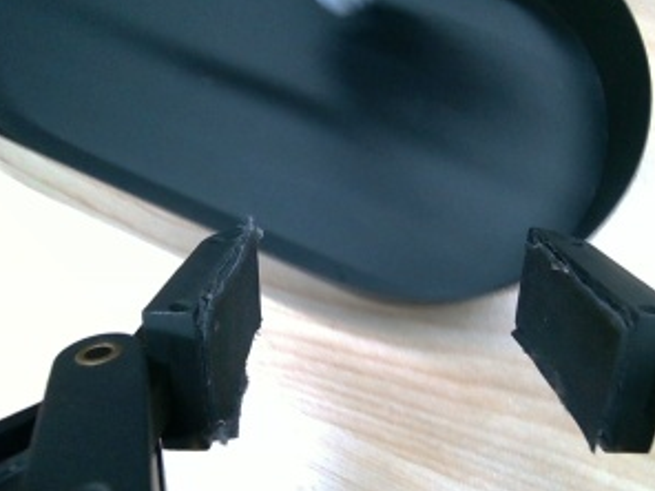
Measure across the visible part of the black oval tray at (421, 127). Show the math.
Physical size ≈ 24.7 cm
Edge pixels: (16, 140), (642, 140)
Size in the image = 642 − 16 = 626 px
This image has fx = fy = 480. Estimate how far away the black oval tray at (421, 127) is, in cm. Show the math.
Depth = focal length × physical size / size in the image = 480 × 24.7 / 626 = 18.9 cm
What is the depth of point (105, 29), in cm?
21.1
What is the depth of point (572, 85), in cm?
19.4
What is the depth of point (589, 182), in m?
0.186
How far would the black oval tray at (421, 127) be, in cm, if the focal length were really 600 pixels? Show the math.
Depth = focal length × physical size / size in the image = 600 × 24.7 / 626 = 23.7 cm
